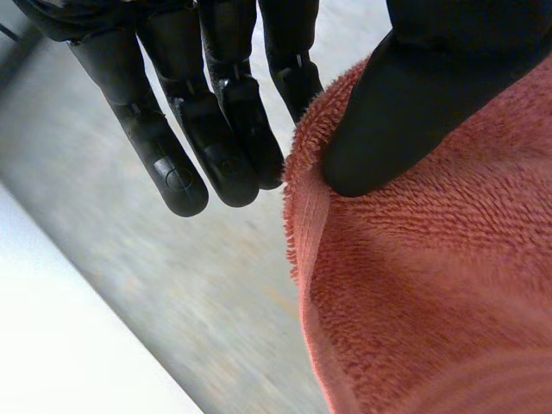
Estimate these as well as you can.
Query: Distance from camera to the spot at pixel [152, 223]: does it exceed 100 centimetres? Yes or no?
Result: No
Query: Distance from camera to the spot at pixel [36, 161]: does it exceed 190 centimetres? Yes or no?
Result: No
Query: Distance from camera to the spot at pixel [374, 47]: does it exceed 50 centimetres? Yes or no?
Result: Yes
Query: Distance from camera to the spot at pixel [240, 121]: does it exceed 7 centimetres? Yes or no?
Result: Yes
